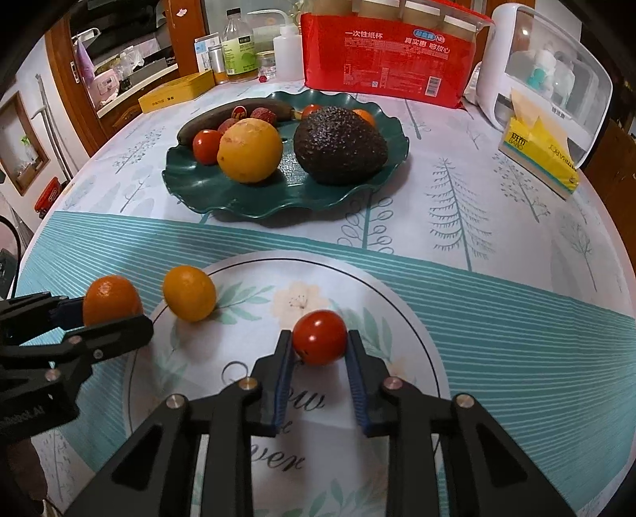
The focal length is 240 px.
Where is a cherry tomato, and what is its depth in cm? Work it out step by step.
Location: (318, 336)
Endpoints: (319, 310), (319, 365)
Size in the image = 365 − 310 = 55 px
Physical size ≈ 2.6 cm
Distance = focal length × physical size ÷ size in the image = 240 × 2.6 ÷ 55 = 11.3 cm
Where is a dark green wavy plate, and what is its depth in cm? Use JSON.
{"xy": [204, 189], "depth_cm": 18.2}
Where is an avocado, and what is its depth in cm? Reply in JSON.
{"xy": [338, 148], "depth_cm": 15.0}
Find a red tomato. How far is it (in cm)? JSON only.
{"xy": [206, 140], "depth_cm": 19.1}
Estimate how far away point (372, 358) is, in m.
0.096
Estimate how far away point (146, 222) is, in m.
0.183
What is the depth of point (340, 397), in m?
0.115
